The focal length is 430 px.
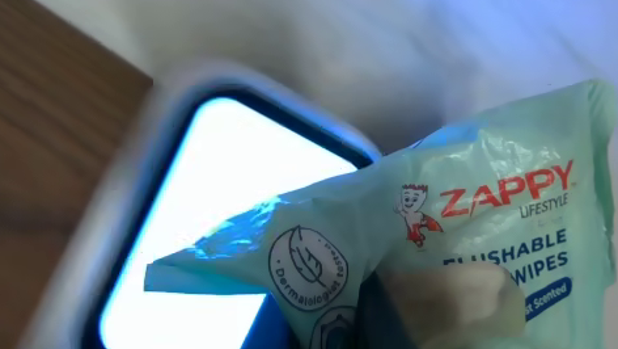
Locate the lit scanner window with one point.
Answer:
(210, 226)

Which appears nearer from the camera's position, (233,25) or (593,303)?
(593,303)

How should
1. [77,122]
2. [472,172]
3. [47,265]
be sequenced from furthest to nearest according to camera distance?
[77,122]
[47,265]
[472,172]

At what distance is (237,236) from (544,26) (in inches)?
4.68

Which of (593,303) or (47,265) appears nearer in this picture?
(593,303)

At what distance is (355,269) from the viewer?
0.08 m

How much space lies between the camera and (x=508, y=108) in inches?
4.03

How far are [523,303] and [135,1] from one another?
0.17 meters

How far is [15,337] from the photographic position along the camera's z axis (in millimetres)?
140

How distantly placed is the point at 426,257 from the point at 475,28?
84 millimetres

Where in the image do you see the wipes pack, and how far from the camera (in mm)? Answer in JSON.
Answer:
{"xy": [498, 244], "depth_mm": 98}

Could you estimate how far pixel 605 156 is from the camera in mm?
105

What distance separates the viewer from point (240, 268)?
0.260 feet

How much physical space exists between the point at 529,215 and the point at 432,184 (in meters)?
0.03

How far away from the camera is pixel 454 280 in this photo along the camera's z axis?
97 millimetres

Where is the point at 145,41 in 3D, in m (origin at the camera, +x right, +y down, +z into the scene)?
(-0.069, -0.057, 0.179)

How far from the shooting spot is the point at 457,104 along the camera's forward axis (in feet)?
0.53

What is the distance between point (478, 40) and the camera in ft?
0.46

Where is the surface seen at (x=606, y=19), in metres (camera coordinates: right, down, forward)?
(0.093, -0.048, 0.127)
